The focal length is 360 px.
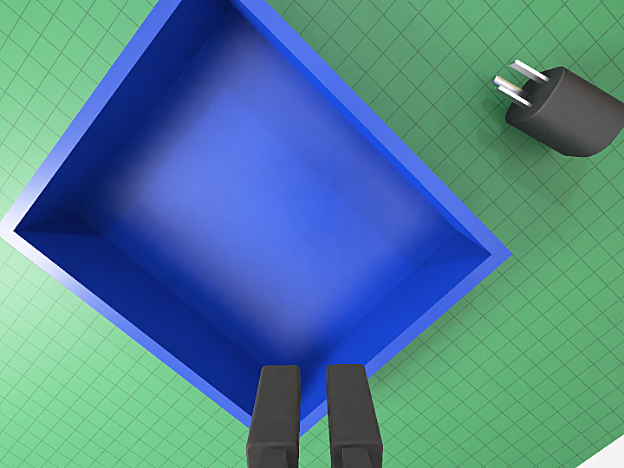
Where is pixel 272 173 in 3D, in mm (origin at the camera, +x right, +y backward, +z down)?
(-22, -206, -34)

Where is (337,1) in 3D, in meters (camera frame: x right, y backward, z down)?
(0.013, -0.185, -0.119)

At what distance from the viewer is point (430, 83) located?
19.4cm

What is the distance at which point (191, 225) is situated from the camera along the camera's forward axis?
0.215 meters

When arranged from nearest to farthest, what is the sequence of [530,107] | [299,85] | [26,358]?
[530,107]
[299,85]
[26,358]

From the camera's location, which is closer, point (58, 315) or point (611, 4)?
point (611, 4)

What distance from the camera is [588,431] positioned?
0.248 meters

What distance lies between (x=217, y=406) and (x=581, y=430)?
250mm

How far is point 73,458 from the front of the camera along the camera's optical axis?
267 millimetres

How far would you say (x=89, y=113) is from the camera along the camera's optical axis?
15.8 cm

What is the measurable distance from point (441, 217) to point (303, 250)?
8.2 cm

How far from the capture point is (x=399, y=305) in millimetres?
202

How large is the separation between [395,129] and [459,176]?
46 millimetres

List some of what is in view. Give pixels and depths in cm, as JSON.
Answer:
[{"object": "charger", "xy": [562, 110], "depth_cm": 16.3}, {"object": "tray", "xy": [246, 210], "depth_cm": 21.2}]

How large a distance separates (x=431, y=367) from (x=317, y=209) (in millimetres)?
129

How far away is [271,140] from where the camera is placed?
20.1cm

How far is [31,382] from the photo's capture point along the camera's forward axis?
0.823 feet

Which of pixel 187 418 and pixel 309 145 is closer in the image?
pixel 309 145
